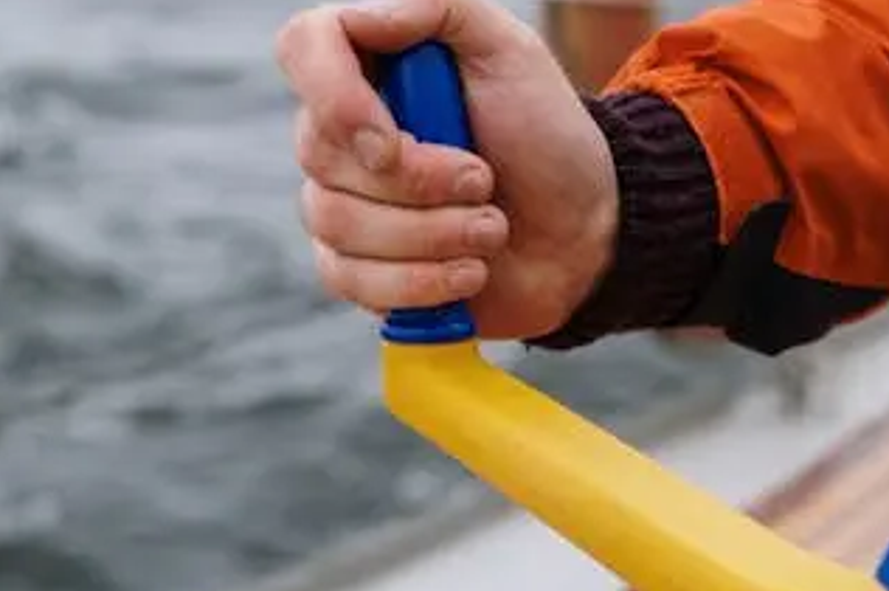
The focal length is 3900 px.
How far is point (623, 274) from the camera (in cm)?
132.6
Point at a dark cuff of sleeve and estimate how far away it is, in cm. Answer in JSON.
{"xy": [651, 223], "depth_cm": 132.2}
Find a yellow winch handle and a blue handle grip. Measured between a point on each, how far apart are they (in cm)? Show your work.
Yellow winch handle: at (690, 533), depth ≈ 115.4 cm
Blue handle grip: at (429, 122), depth ≈ 121.3 cm
Offset in the image plane ≈ 15.3 cm
Depth offset = 121.3 - 115.4 = 5.9 cm
Straight-line distance = √(offset in the image plane² + depth offset²) = √(15.3² + 5.9²) = 16.4 cm
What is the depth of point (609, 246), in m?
1.316
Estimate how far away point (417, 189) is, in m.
1.210
